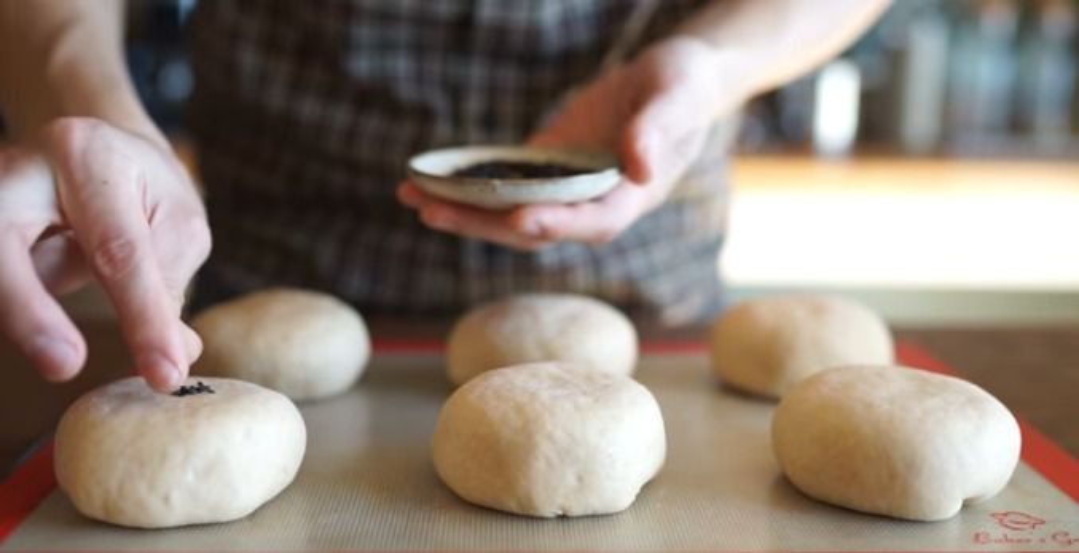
Q1. What's the depth to the point at (273,262)?
a: 196.0 centimetres b: 21.6 centimetres c: 94.0 centimetres d: 45.1 centimetres
A1. c: 94.0 centimetres

Q2. How far apart are the raw bread dough at (176,451) and the white ceramic bowl at (513,188) in real space, point to point?
a: 8.7 centimetres b: 17.8 centimetres c: 36.4 centimetres d: 74.3 centimetres
A2. b: 17.8 centimetres

Q3. Which is the far one, the white ceramic bowl or the point at (39,193)?
a: the point at (39,193) b: the white ceramic bowl
A3. b: the white ceramic bowl

Q4. Is the raw bread dough at (176,451) less than 100 centimetres from the camera?
a: No b: Yes
A4. b: Yes

Q5. Give the 3D distance separating the point at (39,193) and the point at (273,262).
a: 16.9 centimetres b: 31.5 centimetres c: 58.7 centimetres
A5. b: 31.5 centimetres

Q6. Give me the depth of the point at (459,192).
a: 154.0 centimetres b: 106.5 centimetres c: 73.7 centimetres
A6. c: 73.7 centimetres

Q7. Quick one: depth of the point at (325,389)?
a: 40.9 centimetres b: 80.1 centimetres c: 20.9 centimetres
A7. b: 80.1 centimetres

Q8. Give an estimate of the distance between the point at (325,389) and the point at (459,192).
a: 7.5 centimetres b: 21.3 centimetres c: 35.9 centimetres d: 12.6 centimetres
A8. d: 12.6 centimetres

